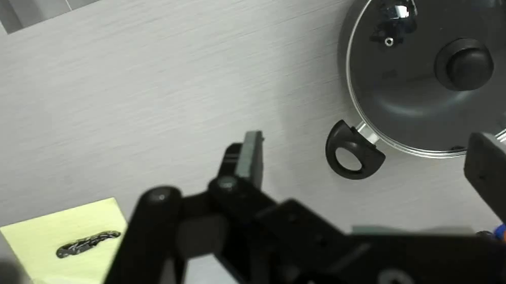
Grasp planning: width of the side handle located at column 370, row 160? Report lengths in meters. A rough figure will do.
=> About 0.08 m across.
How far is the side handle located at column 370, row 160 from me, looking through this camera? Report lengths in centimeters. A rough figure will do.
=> 49 cm.
